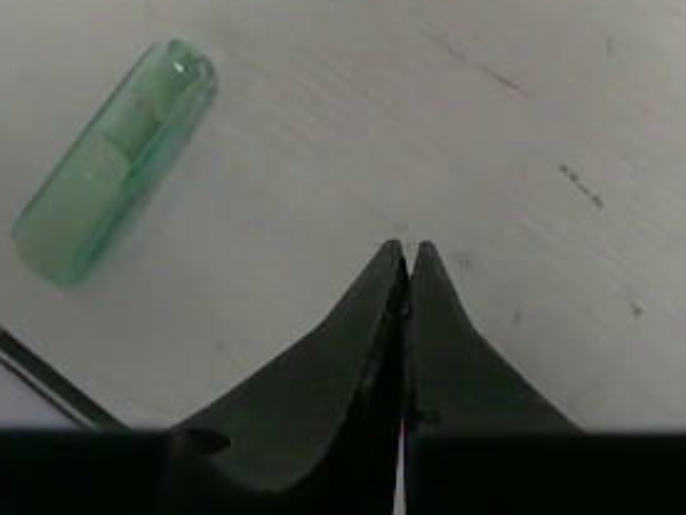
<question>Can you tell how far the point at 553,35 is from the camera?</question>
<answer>26.1 cm</answer>
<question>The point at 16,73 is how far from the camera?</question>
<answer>32.0 cm</answer>
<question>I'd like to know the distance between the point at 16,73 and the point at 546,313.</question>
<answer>18.5 cm</answer>
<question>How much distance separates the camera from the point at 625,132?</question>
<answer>25.8 cm</answer>
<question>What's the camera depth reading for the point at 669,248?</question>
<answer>25.8 cm</answer>
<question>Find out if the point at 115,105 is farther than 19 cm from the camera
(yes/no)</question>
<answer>yes</answer>
